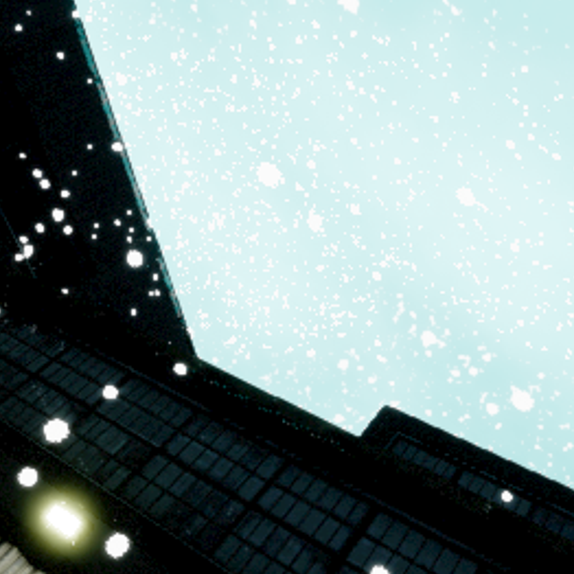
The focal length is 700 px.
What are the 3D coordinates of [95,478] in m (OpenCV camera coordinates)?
(-2.18, 2.23, 8.30)

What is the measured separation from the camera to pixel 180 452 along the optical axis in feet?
27.5

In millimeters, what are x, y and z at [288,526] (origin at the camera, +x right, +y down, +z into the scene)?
(37, 2541, 7383)

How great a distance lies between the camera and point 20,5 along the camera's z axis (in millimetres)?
17764

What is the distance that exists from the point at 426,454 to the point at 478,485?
100 centimetres

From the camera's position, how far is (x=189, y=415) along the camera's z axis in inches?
347

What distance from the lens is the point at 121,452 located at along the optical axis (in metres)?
8.54

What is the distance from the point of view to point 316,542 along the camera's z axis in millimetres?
7189

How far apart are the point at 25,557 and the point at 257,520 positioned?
2.42m

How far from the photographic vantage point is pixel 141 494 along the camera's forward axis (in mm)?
8029

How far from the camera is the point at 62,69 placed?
1936 centimetres

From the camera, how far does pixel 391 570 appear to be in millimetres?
6805

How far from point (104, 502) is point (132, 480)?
1.44 ft

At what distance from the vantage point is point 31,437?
8.97m

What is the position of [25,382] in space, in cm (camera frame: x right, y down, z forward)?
(-347, 129, 975)

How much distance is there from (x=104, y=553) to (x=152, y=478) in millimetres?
1025
